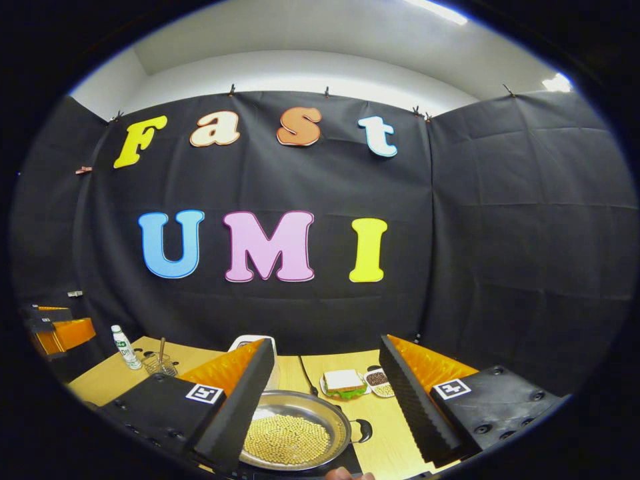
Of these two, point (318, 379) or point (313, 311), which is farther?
point (313, 311)

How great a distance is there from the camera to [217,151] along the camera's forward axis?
2.733ft

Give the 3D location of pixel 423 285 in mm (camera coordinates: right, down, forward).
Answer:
(528, 260, 996)

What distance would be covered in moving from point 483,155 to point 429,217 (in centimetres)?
49.5

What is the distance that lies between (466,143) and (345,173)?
2.339ft

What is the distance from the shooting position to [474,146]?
0.800m

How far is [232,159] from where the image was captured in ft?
2.792

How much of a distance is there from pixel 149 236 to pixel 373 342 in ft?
3.907

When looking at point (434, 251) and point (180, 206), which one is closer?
point (180, 206)

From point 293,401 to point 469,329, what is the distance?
82.2 centimetres

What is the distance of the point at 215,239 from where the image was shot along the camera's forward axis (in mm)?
828

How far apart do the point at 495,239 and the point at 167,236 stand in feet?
4.609

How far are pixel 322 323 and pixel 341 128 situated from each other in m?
1.077

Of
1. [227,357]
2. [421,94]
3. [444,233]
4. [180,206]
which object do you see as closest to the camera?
[227,357]

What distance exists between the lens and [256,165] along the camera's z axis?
874 millimetres

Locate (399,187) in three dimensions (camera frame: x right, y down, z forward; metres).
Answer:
(0.396, -0.302, 0.998)

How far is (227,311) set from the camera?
826 millimetres

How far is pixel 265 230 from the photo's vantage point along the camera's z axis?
34.35 inches

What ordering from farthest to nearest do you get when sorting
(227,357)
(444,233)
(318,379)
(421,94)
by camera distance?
(421,94) → (444,233) → (318,379) → (227,357)

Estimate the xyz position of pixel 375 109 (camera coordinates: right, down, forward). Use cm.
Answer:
(32.3, -88.4, 103.5)

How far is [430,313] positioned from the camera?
94.3 centimetres

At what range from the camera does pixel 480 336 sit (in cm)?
65.4

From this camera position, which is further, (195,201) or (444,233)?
(444,233)
